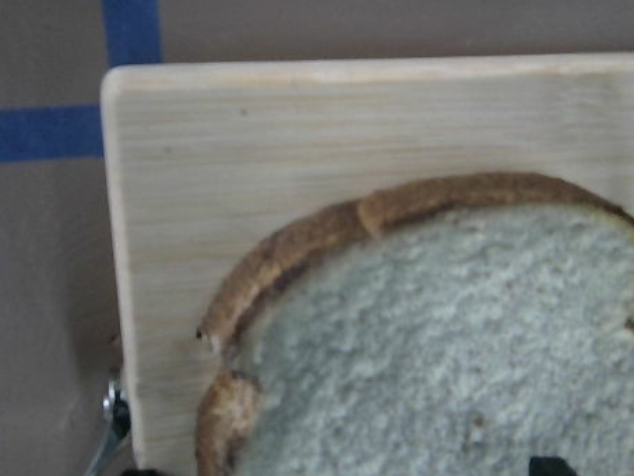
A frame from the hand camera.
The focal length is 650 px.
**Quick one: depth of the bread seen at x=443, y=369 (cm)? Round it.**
Approximately 13 cm.

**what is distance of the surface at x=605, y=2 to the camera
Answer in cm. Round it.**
Approximately 14 cm.

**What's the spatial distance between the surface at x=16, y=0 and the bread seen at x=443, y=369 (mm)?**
Approximately 105 mm.

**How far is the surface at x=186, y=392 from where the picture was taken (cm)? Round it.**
Approximately 13 cm.

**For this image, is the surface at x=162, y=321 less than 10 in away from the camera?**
Yes.

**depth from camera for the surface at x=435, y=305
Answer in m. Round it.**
Approximately 0.12 m.

